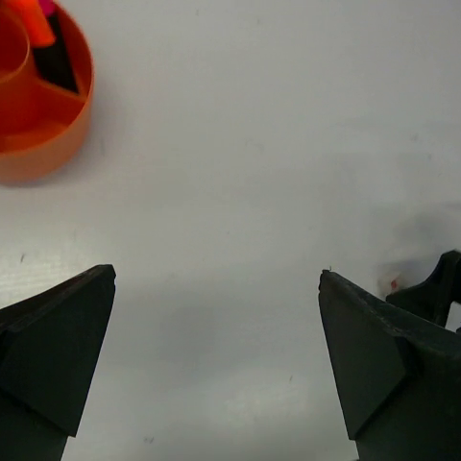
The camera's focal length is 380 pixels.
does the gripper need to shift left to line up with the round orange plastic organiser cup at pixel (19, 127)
yep
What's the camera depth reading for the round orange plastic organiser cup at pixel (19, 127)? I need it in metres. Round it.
0.32 m
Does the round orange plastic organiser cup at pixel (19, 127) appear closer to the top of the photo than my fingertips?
yep
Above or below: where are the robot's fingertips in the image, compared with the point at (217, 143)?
below
